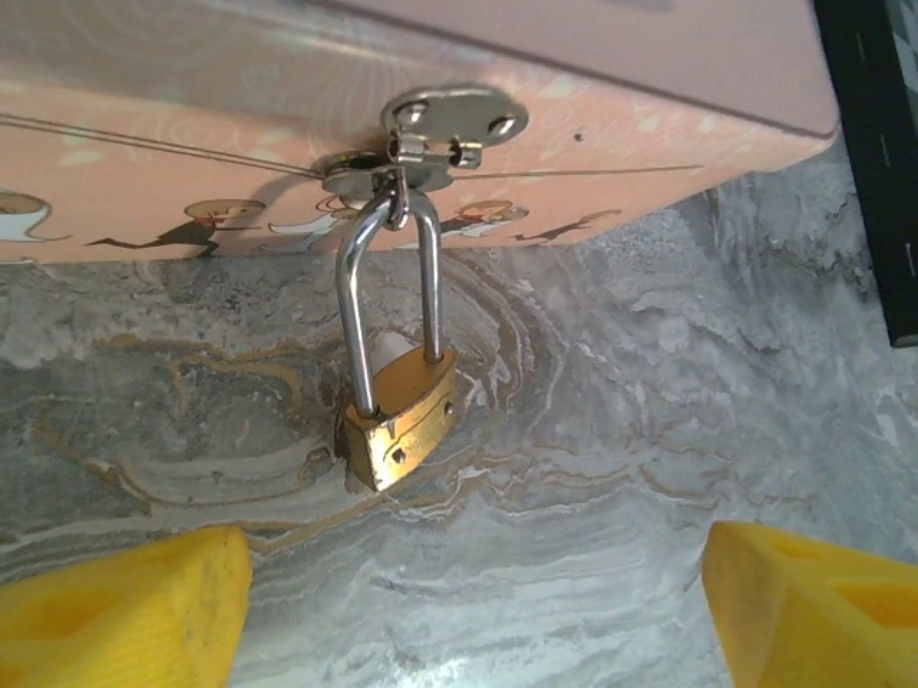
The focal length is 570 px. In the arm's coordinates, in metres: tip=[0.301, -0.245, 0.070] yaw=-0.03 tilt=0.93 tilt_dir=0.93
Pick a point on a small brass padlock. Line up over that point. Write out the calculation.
Small brass padlock: at (398, 416)
Going straight down, the gripper lands at: (337, 539)
Error right in the picture ≈ 0.000 m
Error up in the picture ≈ 0.026 m
Picture right, in the arm's axes = (cos(yaw), sin(yaw)) = (cos(-0.03), sin(-0.03)) = (1.000, -0.030)
Picture up, in the arm's axes = (-sin(yaw), cos(yaw)) = (0.030, 1.000)
Move = error right · picture right + error up · picture up = 0.000 · (1.000, -0.030) + 0.026 · (0.030, 1.000) = (0.001, 0.026) m
Target = tip + move = (0.301, -0.245) + (0.001, 0.026) = (0.302, -0.219) m
Distance to move = √(0.001² + 0.026²) = 0.026 m
Lined up to begin with (within 0.02 m)? 0.026 ≥ 0.02, so no
